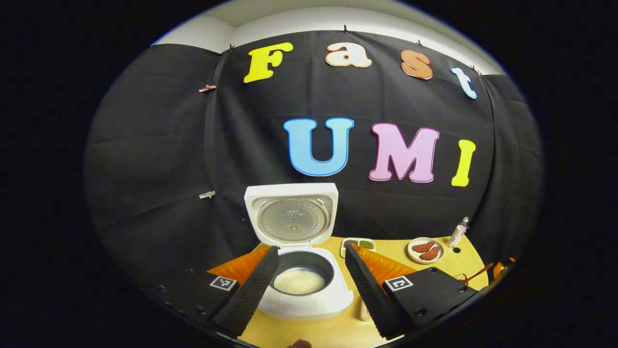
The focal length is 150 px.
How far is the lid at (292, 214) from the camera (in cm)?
42.7
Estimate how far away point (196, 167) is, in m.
0.706
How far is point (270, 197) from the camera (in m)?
0.380
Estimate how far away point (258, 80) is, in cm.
64.9
